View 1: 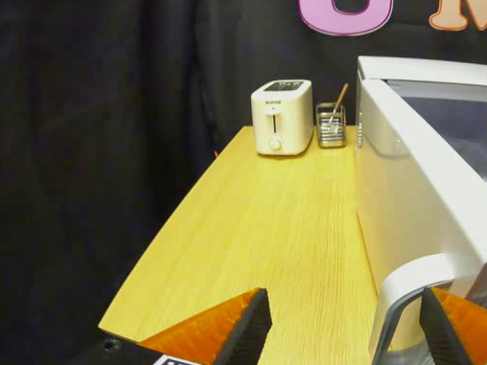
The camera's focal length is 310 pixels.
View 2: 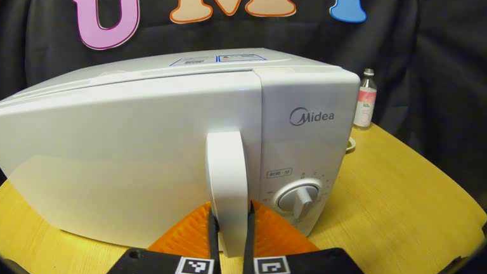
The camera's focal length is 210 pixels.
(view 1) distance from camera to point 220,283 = 38 centimetres
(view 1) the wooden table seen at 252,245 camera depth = 44 centimetres
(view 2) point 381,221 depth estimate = 22 centimetres
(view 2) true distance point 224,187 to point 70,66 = 71 centimetres
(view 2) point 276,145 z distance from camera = 13 centimetres
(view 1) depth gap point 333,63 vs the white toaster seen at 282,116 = 13 centimetres
